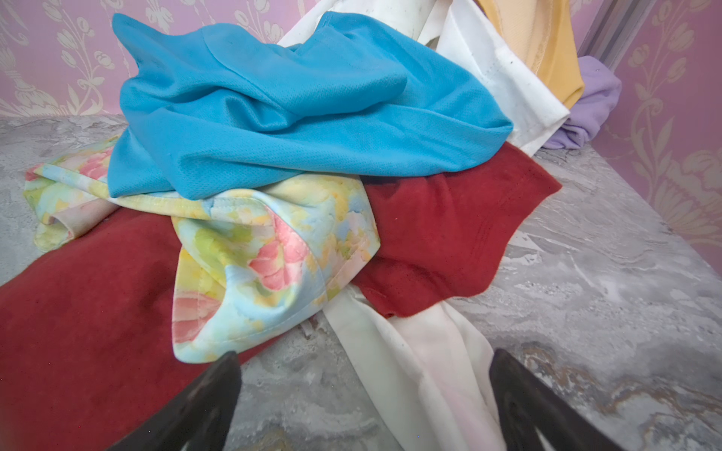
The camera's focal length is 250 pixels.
Input: What's the camera depth reading for the spot at column 385, row 274?
1. 36.1 centimeters
2. 4.6 centimeters
3. 9.1 centimeters
4. 18.2 centimeters
Output: 4. 18.2 centimeters
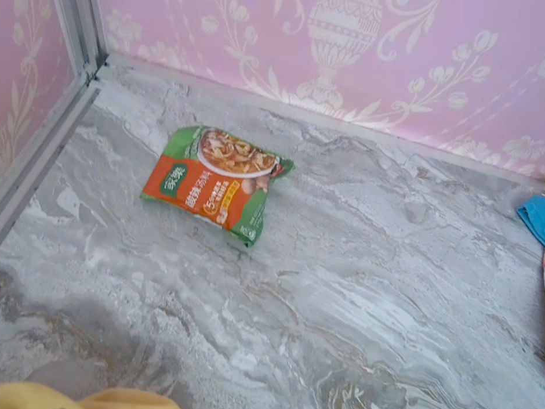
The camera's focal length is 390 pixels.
Input: What's the camera depth reading for the spot at column 21, row 223?
1. 19.6 centimeters
2. 10.3 centimeters
3. 5.4 centimeters
4. 37.4 centimeters
Output: 4. 37.4 centimeters
